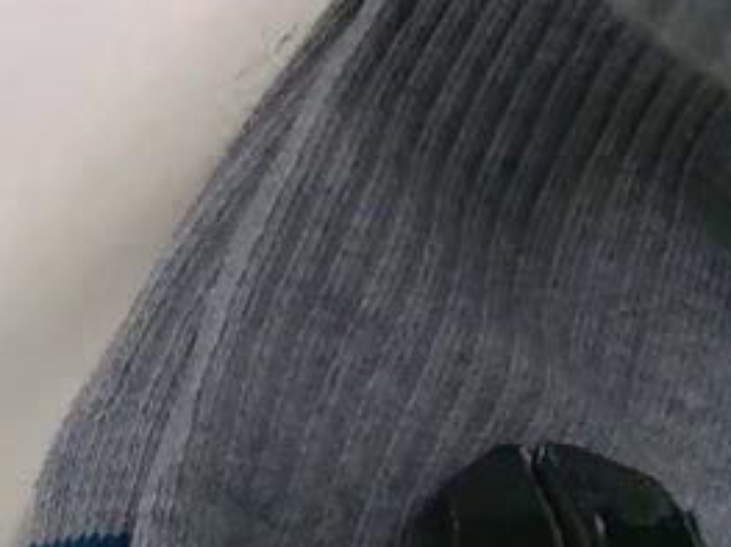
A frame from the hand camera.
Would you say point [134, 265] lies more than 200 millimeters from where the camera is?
no
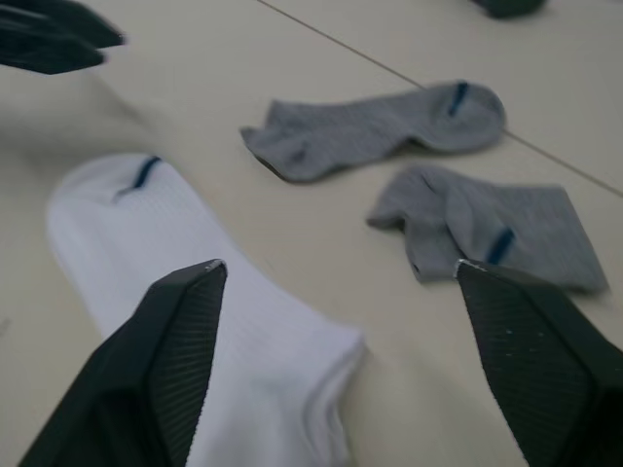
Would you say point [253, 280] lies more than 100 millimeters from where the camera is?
yes
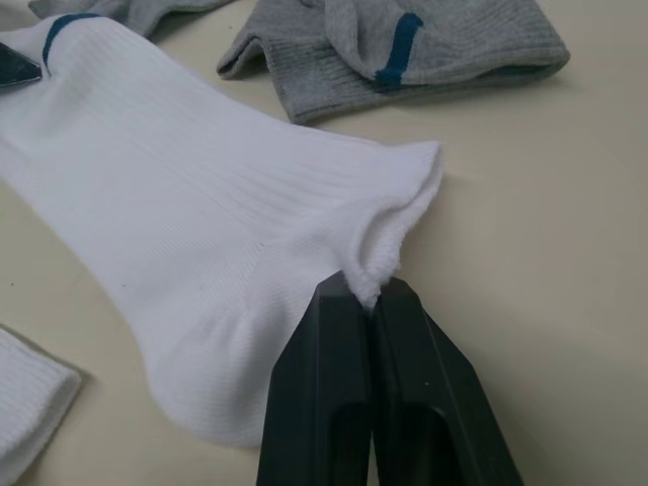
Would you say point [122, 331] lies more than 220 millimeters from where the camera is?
no
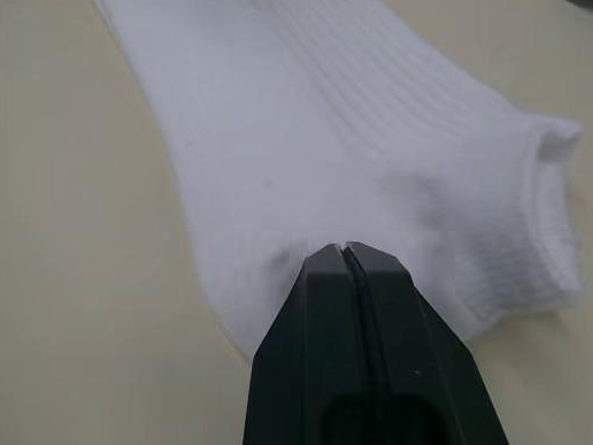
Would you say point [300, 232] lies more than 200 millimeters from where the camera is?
no
